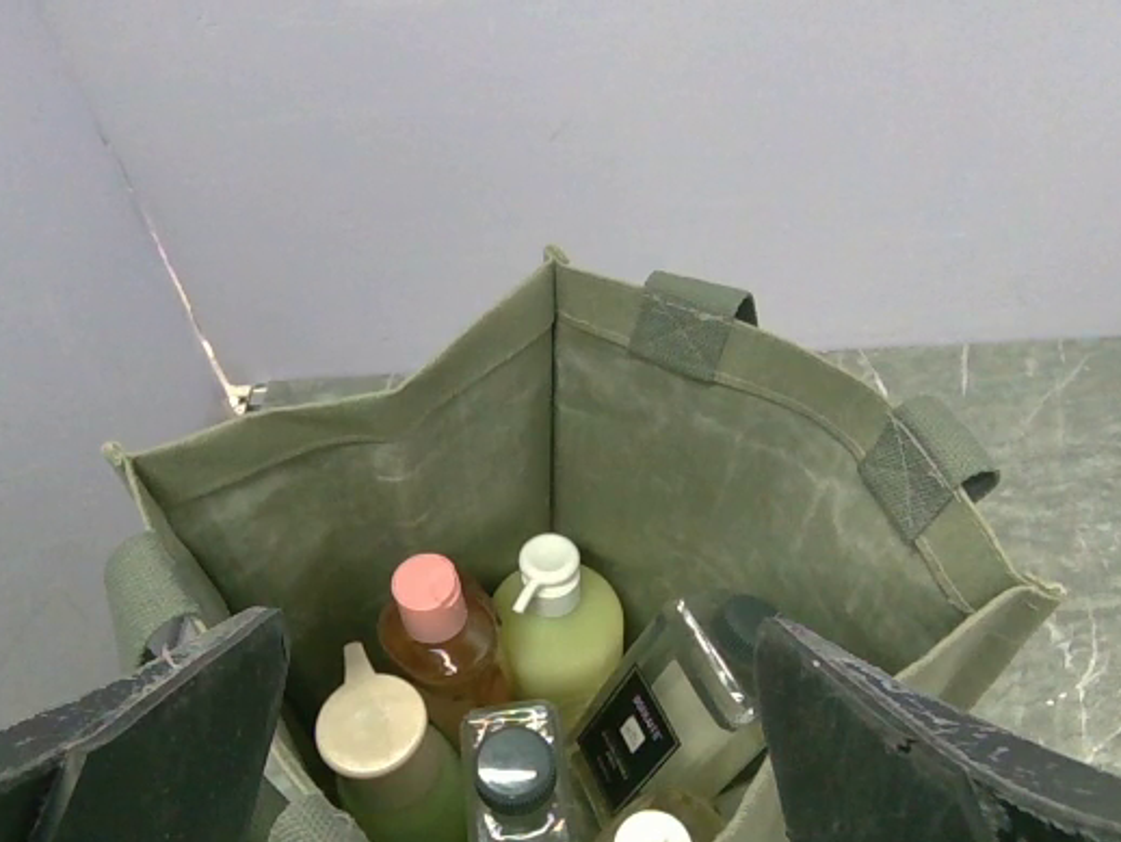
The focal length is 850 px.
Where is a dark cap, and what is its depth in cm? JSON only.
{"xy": [516, 762], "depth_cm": 34.8}
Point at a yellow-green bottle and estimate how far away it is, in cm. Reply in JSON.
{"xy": [559, 611], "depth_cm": 44.1}
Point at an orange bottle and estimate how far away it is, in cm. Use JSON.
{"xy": [438, 628], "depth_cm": 38.7}
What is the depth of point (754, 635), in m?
0.386
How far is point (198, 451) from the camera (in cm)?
30.8
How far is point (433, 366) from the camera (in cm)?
33.3
